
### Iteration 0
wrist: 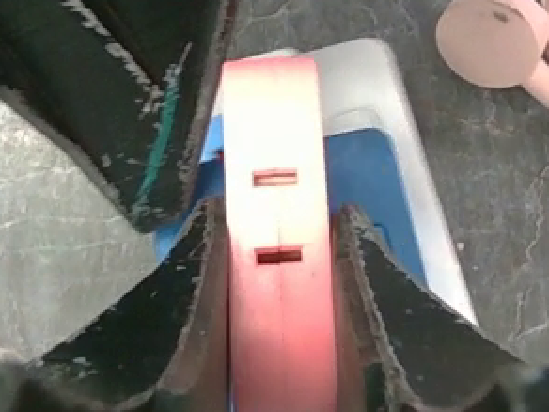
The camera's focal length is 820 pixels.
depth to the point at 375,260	11.2cm
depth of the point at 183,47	15.2cm

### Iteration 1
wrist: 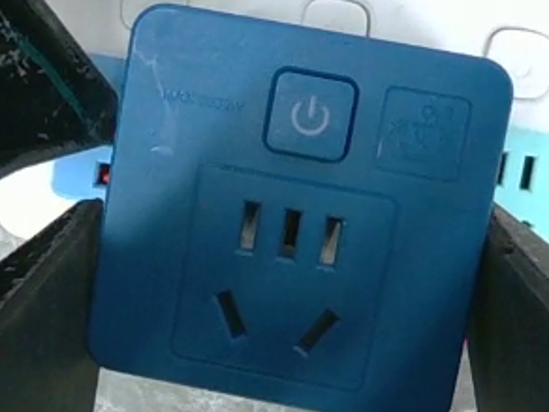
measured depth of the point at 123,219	12.6cm
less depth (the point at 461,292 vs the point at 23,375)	the point at 23,375

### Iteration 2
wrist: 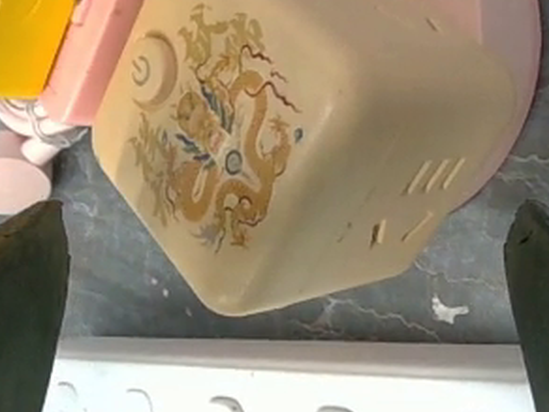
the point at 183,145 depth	15.1cm

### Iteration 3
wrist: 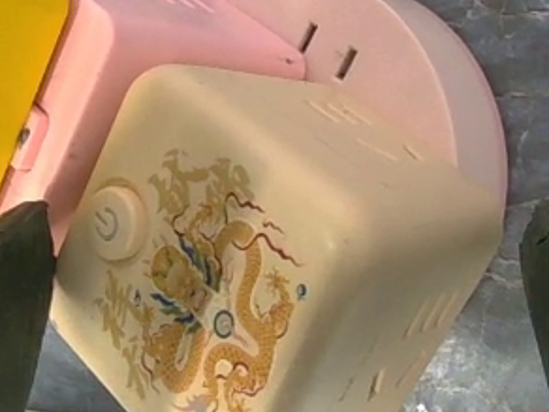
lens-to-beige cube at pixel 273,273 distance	12.3cm
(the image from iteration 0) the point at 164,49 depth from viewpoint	15.2cm
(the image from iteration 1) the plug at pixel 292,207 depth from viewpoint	12.3cm
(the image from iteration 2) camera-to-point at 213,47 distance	14.4cm
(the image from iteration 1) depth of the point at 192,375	12.8cm
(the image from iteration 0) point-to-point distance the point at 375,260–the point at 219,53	6.0cm
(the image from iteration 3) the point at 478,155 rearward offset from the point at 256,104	3.9cm
